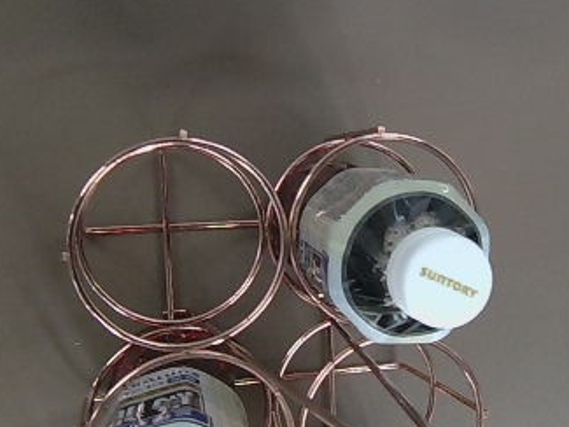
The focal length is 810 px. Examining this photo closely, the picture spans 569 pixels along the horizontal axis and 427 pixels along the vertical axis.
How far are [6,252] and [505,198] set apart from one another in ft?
0.920

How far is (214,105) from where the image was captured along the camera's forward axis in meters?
0.447

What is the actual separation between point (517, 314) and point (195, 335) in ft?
0.646

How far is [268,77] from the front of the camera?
453 mm

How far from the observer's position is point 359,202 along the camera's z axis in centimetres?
28.5

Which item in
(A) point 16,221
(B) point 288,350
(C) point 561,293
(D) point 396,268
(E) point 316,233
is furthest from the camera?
(C) point 561,293

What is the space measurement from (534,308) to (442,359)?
6.7cm

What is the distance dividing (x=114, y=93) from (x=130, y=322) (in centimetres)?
12.1

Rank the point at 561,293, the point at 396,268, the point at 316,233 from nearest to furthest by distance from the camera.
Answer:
the point at 396,268 → the point at 316,233 → the point at 561,293

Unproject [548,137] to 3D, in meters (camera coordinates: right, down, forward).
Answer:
(0.161, -0.047, 0.487)

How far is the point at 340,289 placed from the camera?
282mm

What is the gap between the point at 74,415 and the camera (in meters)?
0.439

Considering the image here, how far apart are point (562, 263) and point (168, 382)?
278 millimetres

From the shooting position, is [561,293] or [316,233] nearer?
[316,233]

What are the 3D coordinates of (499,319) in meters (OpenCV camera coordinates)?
(0.131, 0.065, 0.486)

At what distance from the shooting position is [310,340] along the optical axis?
1.523 feet

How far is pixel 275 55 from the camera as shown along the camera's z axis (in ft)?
1.485

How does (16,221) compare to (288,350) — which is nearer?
(16,221)

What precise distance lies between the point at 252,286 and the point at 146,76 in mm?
126

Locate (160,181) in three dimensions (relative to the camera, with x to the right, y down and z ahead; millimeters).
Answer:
(-65, -17, 443)

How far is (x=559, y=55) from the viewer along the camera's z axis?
48.6cm

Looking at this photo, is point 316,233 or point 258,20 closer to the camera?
point 316,233

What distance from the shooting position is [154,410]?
0.292 metres
